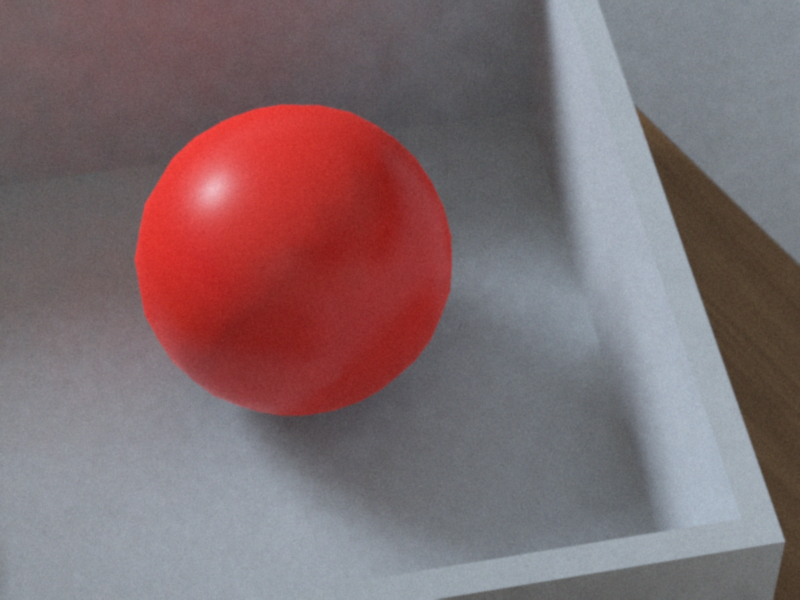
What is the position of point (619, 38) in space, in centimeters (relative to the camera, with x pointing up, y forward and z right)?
(19.0, 179.6, 16.0)

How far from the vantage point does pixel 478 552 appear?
582 millimetres

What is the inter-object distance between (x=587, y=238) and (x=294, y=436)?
0.088 m

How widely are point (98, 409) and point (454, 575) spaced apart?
0.147m

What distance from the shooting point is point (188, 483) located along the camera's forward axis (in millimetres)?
595

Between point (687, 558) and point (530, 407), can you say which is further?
point (530, 407)

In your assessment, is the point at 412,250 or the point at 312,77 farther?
the point at 312,77

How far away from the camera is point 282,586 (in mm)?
576

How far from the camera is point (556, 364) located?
0.617 metres

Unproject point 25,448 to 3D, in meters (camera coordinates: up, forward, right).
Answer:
(-0.036, 0.602, -0.091)

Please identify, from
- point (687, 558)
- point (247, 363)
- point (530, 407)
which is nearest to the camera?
point (687, 558)

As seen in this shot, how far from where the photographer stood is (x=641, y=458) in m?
0.591

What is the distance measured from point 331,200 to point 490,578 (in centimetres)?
10.6

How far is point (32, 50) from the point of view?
62.0cm

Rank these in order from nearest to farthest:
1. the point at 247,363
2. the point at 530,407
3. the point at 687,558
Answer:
the point at 687,558 → the point at 247,363 → the point at 530,407

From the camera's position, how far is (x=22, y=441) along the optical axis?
0.603 metres

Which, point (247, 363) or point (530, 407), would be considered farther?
point (530, 407)

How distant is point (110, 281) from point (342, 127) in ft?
0.311

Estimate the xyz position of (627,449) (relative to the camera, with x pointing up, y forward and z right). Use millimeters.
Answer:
(-36, 601, 55)

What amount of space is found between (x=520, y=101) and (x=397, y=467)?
0.123m

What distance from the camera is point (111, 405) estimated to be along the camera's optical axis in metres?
0.610

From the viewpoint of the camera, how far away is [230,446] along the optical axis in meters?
0.602
